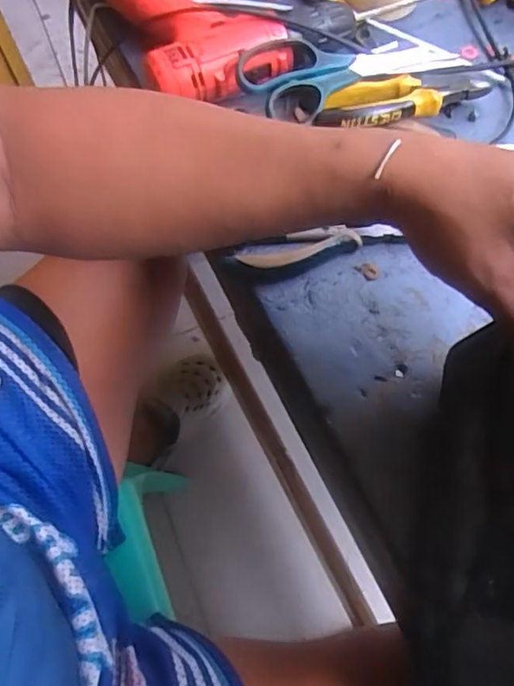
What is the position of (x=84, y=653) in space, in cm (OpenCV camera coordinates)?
(-11.5, 21.0, 42.8)

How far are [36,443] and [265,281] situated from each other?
0.234 metres

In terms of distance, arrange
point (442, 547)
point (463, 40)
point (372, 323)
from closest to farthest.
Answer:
point (442, 547), point (372, 323), point (463, 40)

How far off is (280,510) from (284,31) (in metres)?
0.808

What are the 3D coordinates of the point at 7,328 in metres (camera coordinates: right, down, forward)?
(-0.209, -0.015, 0.528)

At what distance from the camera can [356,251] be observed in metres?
0.434

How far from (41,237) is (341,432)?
8.72 inches

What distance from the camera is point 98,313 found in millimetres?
570

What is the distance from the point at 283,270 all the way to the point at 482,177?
0.185 metres

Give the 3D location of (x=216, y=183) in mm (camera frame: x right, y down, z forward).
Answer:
(-20, -85, 309)

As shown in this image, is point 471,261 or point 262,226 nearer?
point 471,261

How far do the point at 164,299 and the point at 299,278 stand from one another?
167 mm

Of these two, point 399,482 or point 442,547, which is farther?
point 399,482

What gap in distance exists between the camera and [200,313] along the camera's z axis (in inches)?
35.94

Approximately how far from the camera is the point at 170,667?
1.498 feet

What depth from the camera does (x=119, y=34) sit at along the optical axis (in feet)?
1.746

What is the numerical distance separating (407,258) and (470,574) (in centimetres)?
23.1

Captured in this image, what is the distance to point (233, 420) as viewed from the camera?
3.524ft

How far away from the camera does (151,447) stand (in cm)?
92.8

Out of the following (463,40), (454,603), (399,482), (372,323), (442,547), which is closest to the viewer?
(454,603)

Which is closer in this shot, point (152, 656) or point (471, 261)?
point (471, 261)

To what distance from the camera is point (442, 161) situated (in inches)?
10.58

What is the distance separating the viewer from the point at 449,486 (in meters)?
0.326
